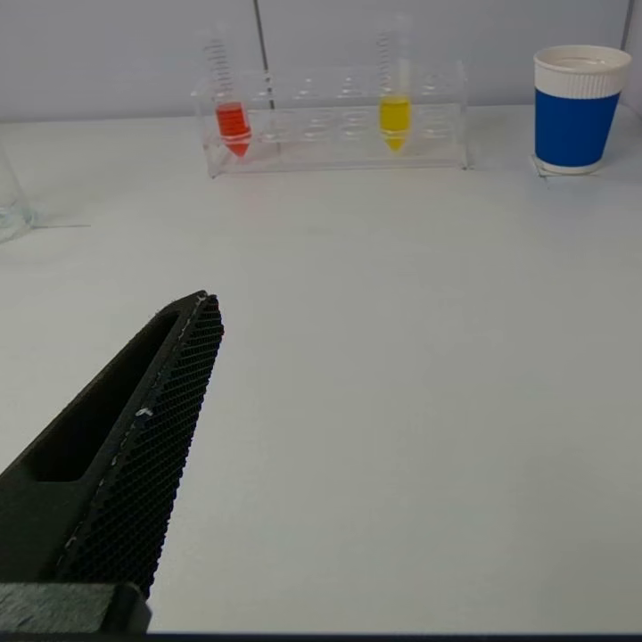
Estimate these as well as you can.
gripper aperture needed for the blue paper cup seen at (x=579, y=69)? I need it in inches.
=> about 2.5 in
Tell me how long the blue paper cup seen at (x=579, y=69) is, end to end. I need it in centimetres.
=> about 10.7 cm
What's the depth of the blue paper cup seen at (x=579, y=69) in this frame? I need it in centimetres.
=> about 44.3 cm
